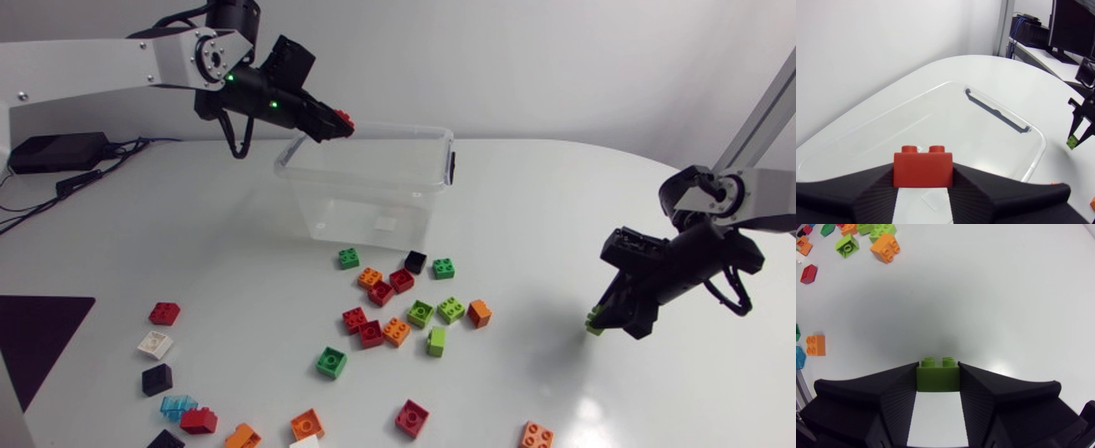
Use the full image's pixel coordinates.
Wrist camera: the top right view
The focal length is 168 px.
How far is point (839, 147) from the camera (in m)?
0.394
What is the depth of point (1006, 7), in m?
0.644
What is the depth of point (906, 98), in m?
0.537
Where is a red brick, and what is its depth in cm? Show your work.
Location: (923, 164)
Opposite edges: (893, 166), (952, 166)
Size in the image = 952 - 893 = 59 px
Physical size ≈ 3.3 cm
Distance from the camera = focal length * physical size / size in the image = 168 * 3.3 / 59 = 9.4 cm
